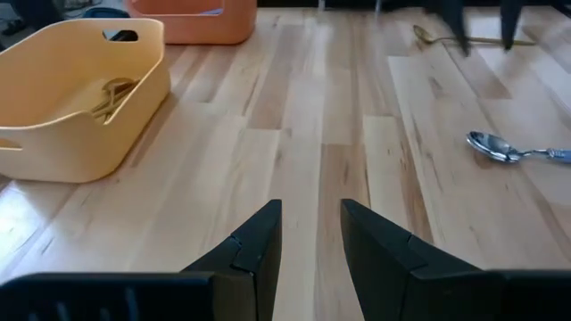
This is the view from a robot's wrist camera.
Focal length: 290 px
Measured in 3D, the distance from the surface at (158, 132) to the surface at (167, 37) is 219 millimeters.
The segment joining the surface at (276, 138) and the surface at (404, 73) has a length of 209 millimeters.
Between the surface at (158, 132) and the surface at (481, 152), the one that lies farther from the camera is the surface at (158, 132).
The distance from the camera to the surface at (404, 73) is 385 millimeters.
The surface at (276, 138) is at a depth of 305 millimeters.
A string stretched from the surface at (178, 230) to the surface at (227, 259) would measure 190 millimeters.
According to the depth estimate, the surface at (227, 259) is 62 millimeters from the camera.
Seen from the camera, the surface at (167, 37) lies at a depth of 457 millimeters.
